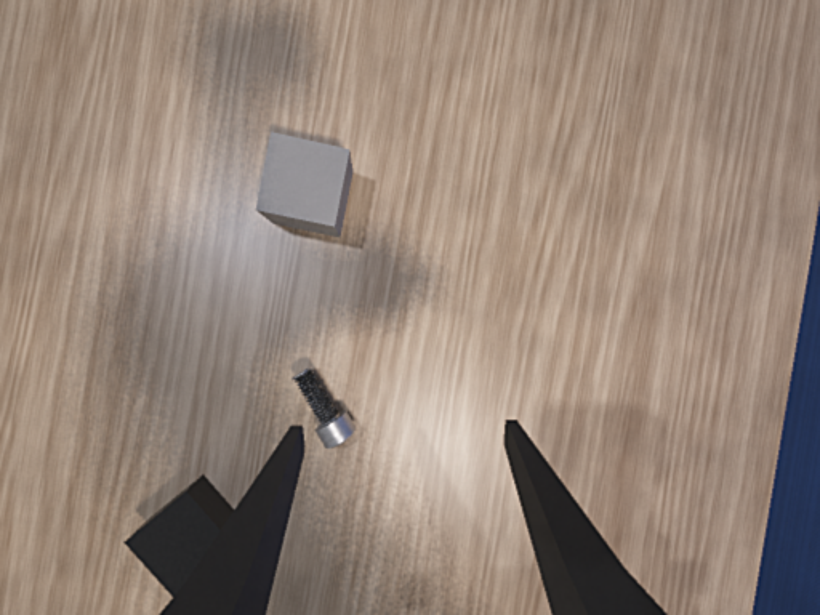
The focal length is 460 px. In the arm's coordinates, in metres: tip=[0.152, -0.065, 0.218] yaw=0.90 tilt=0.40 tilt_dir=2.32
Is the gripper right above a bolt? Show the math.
Bolt: at (327, 412)
Spot straight below the gripper: (389, 368)
Offset right in the picture ≈ -0.032 m
Offset up in the picture ≈ -0.019 m
Picture right, in the arm's axes = (cos(yaw), sin(yaw)) = (cos(0.90), sin(0.90)) = (0.622, 0.783)
Picture up, in the arm's axes = (-sin(yaw), cos(yaw)) = (-0.783, 0.622)
Move = offset right * picture right + offset up * picture up = -0.032 * (0.622, 0.783) + (-0.019) * (-0.783, 0.622) = (-0.005, -0.037) m
Target = tip + move = (0.152, -0.065) + (-0.005, -0.037) = (0.147, -0.102) m
Distance to move = sqrt((-0.005)^2 + (-0.037)^2) = 0.037 m
Lined up (within 0.02 m)? 0.037 >= 0.02, so no
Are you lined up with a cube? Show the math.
Cube: at (305, 184)
Spot straight below the gripper: (389, 368)
Offset right in the picture ≈ -0.037 m
Offset up in the picture ≈ 0.090 m
Picture right, in the arm's axes = (cos(yaw), sin(yaw)) = (cos(0.90), sin(0.90)) = (0.622, 0.783)
Picture up, in the arm's axes = (-sin(yaw), cos(yaw)) = (-0.783, 0.622)
Move = offset right * picture right + offset up * picture up = -0.037 * (0.622, 0.783) + 0.090 * (-0.783, 0.622) = (-0.093, 0.027) m
Target = tip + move = (0.152, -0.065) + (-0.093, 0.027) = (0.059, -0.038) m
Distance to move = sqrt((-0.093)^2 + 0.027^2) = 0.097 m
Lined up (within 0.02 m)? 0.097 >= 0.02, so no
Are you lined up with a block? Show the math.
Block: at (180, 534)
Spot straight below the gripper: (389, 368)
Offset right in the picture ≈ -0.102 m
Offset up in the picture ≈ -0.072 m
Picture right, in the arm's axes = (cos(yaw), sin(yaw)) = (cos(0.90), sin(0.90)) = (0.622, 0.783)
Picture up, in the arm's axes = (-sin(yaw), cos(yaw)) = (-0.783, 0.622)
Move = offset right * picture right + offset up * picture up = -0.102 * (0.622, 0.783) + (-0.072) * (-0.783, 0.622) = (-0.007, -0.125) m
Target = tip + move = (0.152, -0.065) + (-0.007, -0.125) = (0.145, -0.190) m
Distance to move = sqrt((-0.007)^2 + (-0.125)^2) = 0.125 m
Lined up (within 0.02 m)? 0.125 >= 0.02, so no
